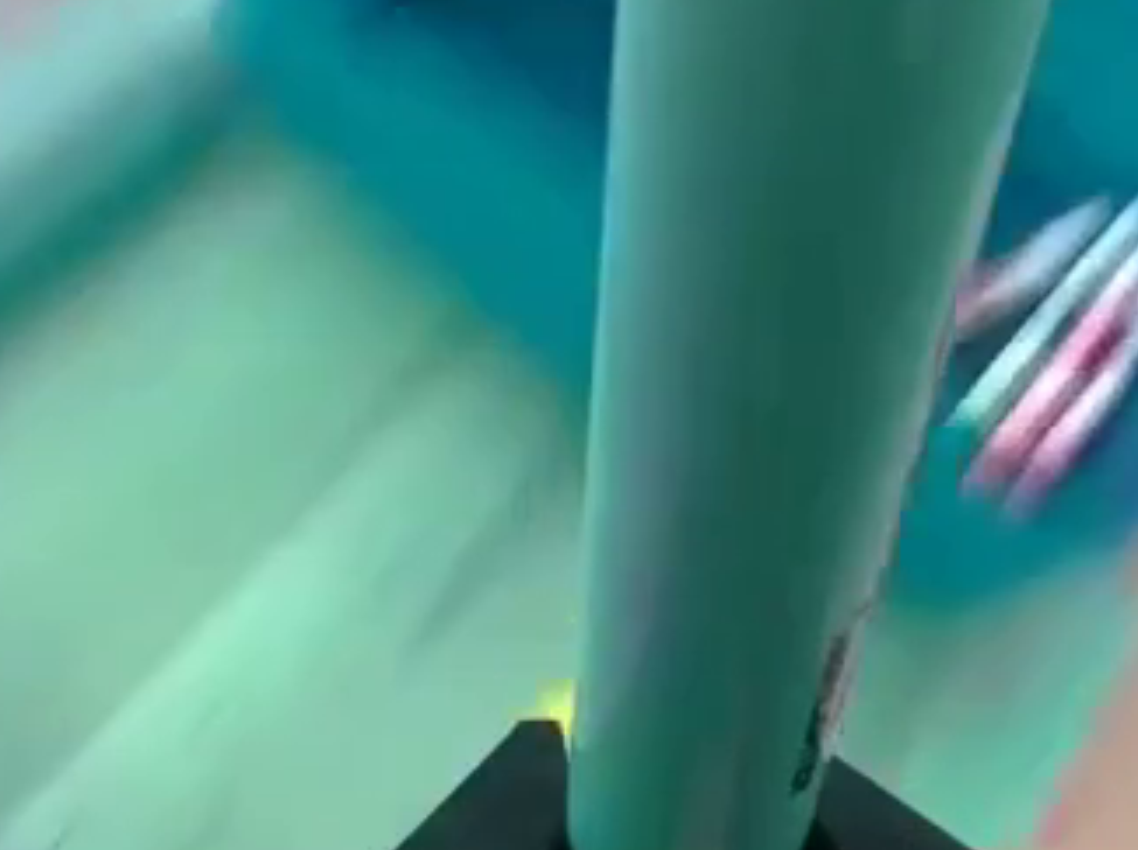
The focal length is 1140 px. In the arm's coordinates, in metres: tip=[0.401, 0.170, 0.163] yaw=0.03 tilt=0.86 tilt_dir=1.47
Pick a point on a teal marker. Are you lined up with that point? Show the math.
Teal marker: pixel (793, 369)
Where the gripper would land, going straight down: (676, 788)
Error right in the picture ≈ -0.009 m, ignoring height (the point only appears right of the landing spot because of the viewpoint)
Error up in the picture ≈ 0.000 m
Picture right, in the arm's axes = (cos(yaw), sin(yaw)) = (cos(0.03), sin(0.03)) = (1.000, 0.030)
Picture up, in the arm's axes = (-sin(yaw), cos(yaw)) = (-0.030, 1.000)
Move = error right × picture right + error up × picture up = -0.009 × (1.000, 0.030) + 0.000 × (-0.030, 1.000) = (-0.009, 0.000) m
Goal = tip + move = (0.401, 0.170) + (-0.009, 0.000) = (0.392, 0.170) m
Distance to move = √((-0.009)² + 0.000²) = 0.009 m
Lined up (within 0.02 m)? 0.009 < 0.02, so yes
